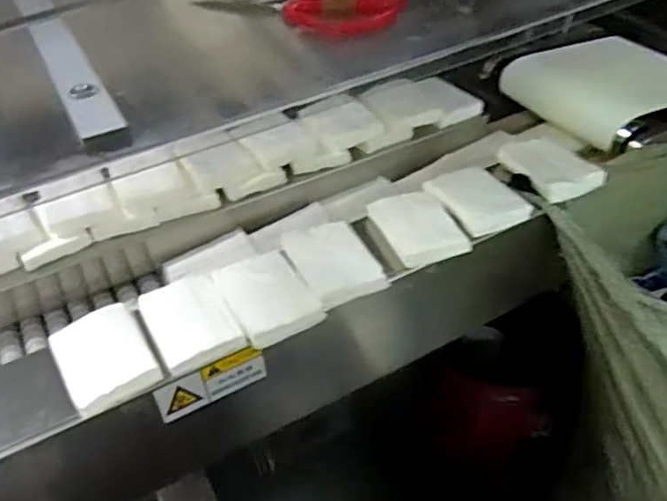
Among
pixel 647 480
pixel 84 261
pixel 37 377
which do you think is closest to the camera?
pixel 37 377

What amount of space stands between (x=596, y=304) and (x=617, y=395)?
0.495ft

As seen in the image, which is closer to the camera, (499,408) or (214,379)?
(214,379)

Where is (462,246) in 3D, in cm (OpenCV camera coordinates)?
(13.0, -0.4, 62.4)

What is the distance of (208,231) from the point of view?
73.6cm

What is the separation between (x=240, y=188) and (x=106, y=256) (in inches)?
7.16

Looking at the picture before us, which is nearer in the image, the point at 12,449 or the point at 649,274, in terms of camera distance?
the point at 12,449

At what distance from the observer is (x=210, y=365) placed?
1.800ft

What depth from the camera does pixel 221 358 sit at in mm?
544

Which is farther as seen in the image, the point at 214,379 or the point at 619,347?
the point at 619,347

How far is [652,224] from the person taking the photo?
2.663 feet

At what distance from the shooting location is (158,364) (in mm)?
519

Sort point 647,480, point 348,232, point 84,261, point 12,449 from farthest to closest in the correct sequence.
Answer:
point 647,480, point 84,261, point 348,232, point 12,449

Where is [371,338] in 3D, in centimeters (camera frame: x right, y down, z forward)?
(10.2, 23.6, 165.0)

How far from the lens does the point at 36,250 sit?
645 mm

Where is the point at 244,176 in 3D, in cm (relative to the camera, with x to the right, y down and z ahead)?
(-10.6, -8.8, 72.6)

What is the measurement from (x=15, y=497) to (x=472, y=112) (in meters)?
0.85

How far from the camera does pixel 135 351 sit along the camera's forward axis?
21.25 inches

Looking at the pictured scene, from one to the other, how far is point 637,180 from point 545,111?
7.07 inches

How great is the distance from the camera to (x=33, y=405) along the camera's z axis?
51.3 centimetres

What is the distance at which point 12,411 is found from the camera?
1.691ft

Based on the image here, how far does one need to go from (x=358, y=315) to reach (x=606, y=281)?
97.4cm

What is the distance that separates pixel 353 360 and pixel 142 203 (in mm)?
893
